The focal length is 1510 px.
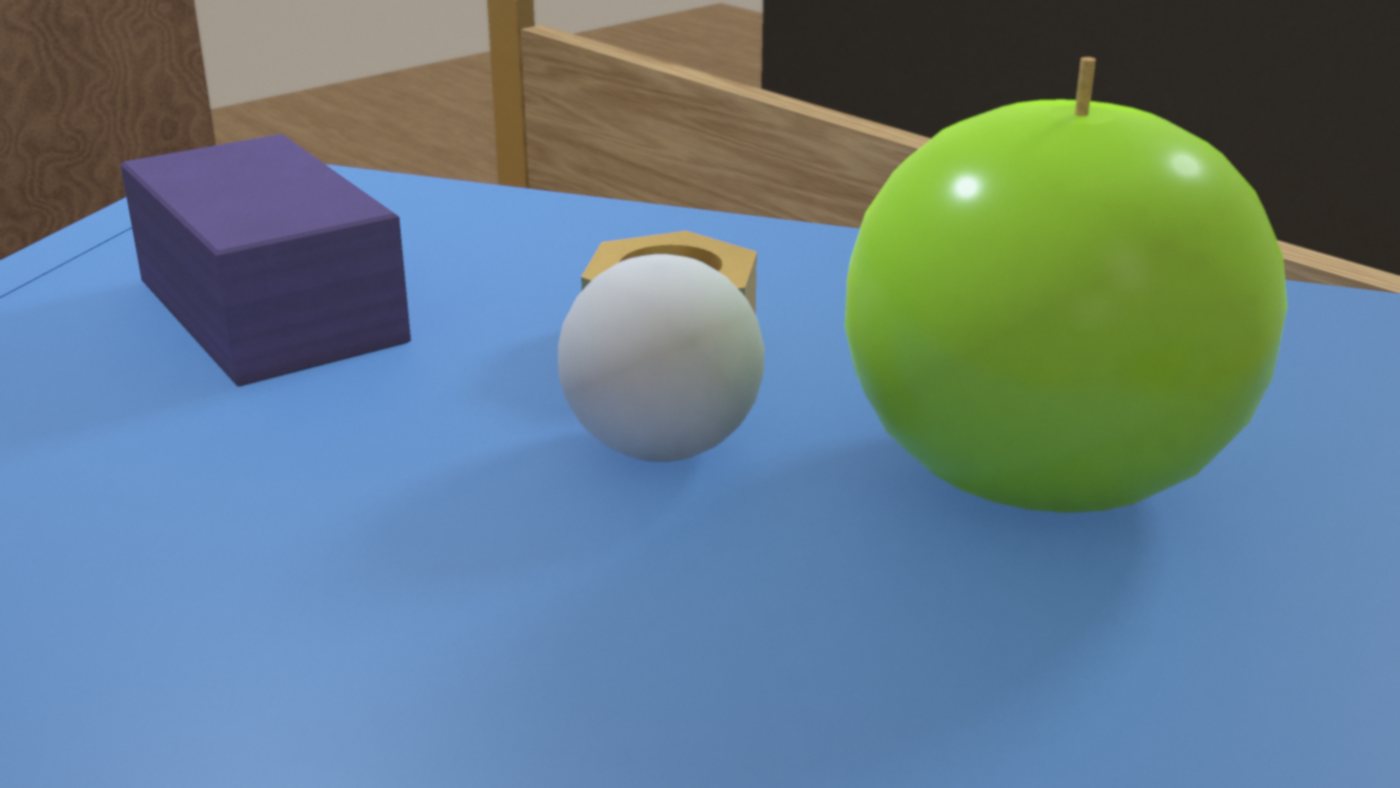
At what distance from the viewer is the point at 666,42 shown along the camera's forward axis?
611.1 centimetres

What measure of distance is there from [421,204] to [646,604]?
0.219 m

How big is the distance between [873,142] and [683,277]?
0.648 metres

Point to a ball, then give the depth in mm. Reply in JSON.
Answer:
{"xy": [661, 358], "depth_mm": 289}

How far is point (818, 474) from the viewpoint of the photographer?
310 mm

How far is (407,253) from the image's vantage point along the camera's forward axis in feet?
1.369

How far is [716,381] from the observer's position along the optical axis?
0.292 meters

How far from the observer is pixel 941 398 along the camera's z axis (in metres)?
0.267

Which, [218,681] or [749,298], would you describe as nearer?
[218,681]

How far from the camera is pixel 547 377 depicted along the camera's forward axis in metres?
0.349

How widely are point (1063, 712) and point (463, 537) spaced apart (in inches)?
4.57

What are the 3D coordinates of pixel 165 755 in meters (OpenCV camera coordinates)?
(-0.083, 0.056, 0.233)

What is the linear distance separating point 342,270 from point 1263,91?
108.7cm

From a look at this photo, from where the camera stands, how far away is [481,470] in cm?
31.1

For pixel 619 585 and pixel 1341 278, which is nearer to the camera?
pixel 619 585

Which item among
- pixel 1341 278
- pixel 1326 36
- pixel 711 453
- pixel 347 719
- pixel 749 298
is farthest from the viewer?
pixel 1326 36

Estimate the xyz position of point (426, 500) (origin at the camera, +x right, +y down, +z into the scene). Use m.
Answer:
(-0.055, 0.021, 0.301)

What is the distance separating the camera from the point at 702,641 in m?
0.259
